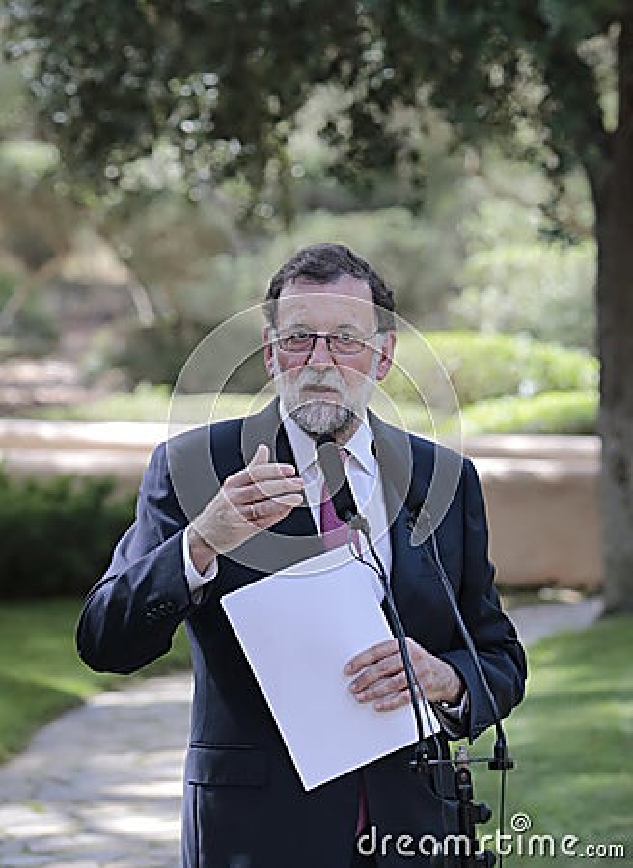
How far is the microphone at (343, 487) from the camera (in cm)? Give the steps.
Opposite edges: (319, 435), (355, 530)
Real span parallel to the image plane ≈ 14.0 cm
Span in pixels = √((355 - 319)² + (530 - 435)²) = 102 px
Focal length ≈ 3210 px
Distance = focal length · real span / span in pixels = 3210 · 14.0 / 102 = 440.6 cm
